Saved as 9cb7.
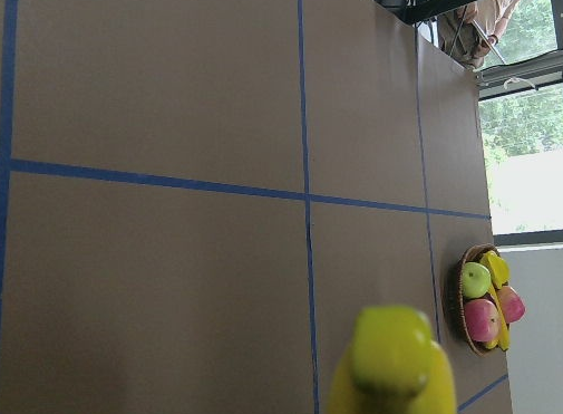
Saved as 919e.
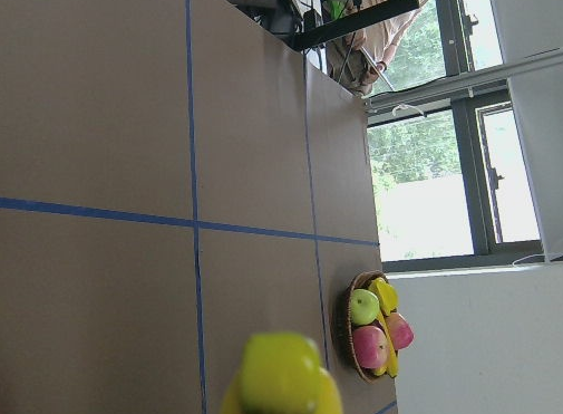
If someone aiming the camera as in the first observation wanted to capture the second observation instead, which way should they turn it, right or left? right
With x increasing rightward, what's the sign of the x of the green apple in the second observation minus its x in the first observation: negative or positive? negative
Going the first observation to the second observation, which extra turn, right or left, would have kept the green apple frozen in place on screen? left
